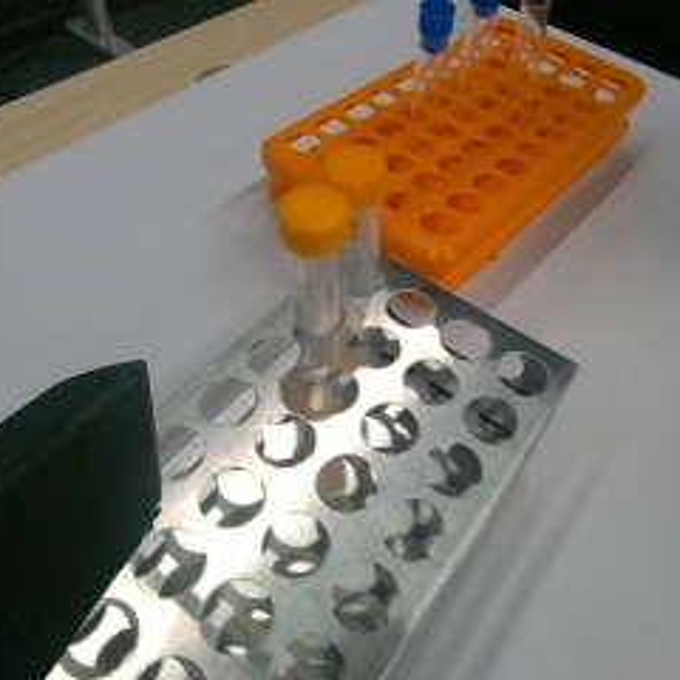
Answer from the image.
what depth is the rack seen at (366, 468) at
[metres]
~0.187 metres.
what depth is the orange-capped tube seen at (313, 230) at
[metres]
~0.175 metres.
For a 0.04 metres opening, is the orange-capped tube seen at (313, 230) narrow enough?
Yes.
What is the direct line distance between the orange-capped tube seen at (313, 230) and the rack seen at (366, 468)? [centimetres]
~7.3 centimetres.
